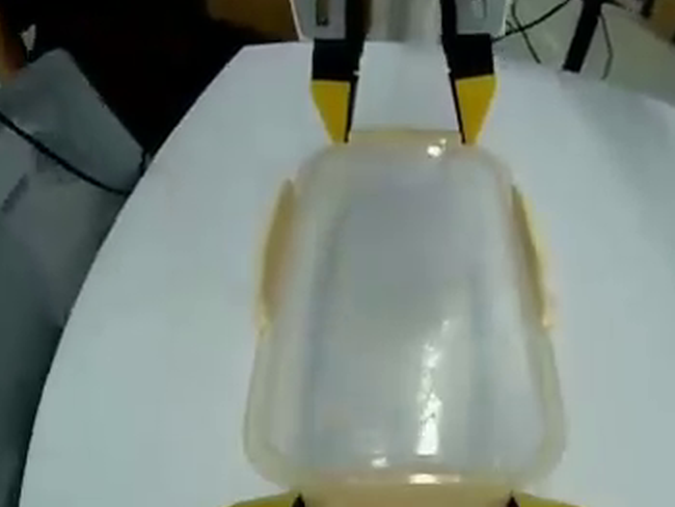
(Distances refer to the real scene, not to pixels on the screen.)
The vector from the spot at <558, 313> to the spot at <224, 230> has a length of 26.0 centimetres.
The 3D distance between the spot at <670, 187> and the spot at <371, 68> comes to 38.3 centimetres.
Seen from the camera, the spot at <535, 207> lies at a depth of 31.8 centimetres.
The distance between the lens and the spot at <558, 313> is 25.4 centimetres.
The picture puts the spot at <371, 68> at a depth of 48.5 centimetres.
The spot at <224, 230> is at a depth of 32.2 centimetres.
